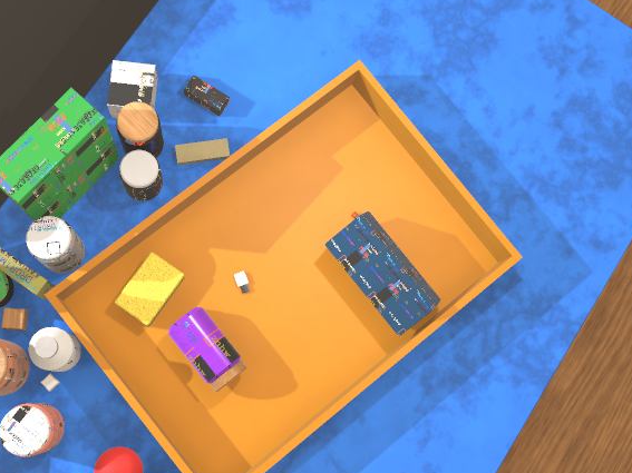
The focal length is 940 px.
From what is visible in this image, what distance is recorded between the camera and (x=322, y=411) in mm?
1407

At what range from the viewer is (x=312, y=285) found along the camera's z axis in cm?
147.5

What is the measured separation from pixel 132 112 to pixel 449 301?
57.5 cm

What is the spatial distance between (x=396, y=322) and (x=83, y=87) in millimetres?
1105

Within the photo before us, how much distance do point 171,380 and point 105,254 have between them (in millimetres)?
218

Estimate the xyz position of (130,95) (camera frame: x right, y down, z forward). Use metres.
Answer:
(-0.283, -0.216, 1.427)

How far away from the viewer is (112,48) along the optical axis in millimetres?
2175

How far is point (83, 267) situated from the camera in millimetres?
1369

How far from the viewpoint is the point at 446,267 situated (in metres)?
1.505

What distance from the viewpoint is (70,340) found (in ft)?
4.378

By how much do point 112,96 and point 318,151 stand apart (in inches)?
13.24

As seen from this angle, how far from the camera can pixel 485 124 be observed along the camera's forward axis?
1.557 meters

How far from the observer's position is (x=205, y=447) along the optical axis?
1.415 meters

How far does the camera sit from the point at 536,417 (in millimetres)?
2291

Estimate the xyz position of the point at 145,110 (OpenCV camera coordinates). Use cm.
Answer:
(-24.9, -18.4, 136.3)

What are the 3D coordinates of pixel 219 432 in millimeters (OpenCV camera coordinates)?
(-147, 297, 1421)
